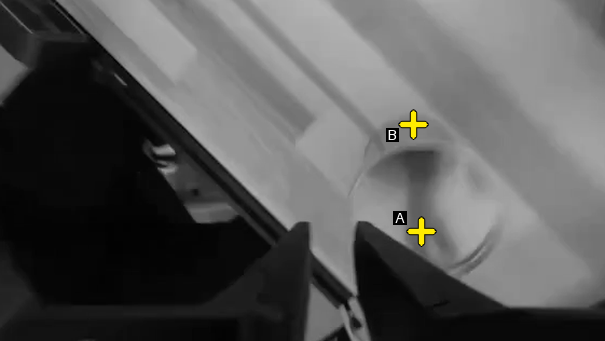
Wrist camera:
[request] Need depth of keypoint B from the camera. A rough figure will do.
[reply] 0.23 m.
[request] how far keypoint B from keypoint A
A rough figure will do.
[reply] 0.08 m.
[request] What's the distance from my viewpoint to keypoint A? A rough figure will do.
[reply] 0.25 m.
